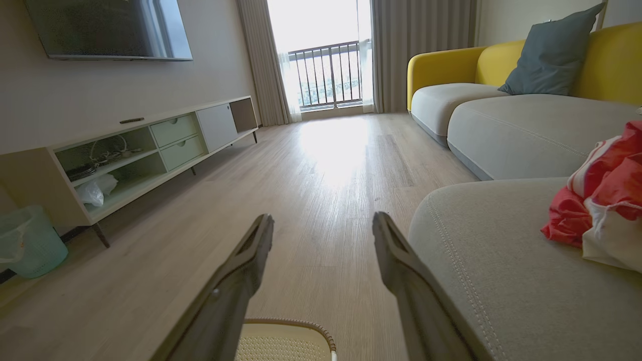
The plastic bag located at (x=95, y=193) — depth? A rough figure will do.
1.13 metres
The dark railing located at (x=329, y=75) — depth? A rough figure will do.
3.57 metres
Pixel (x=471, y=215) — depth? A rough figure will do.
0.40 metres
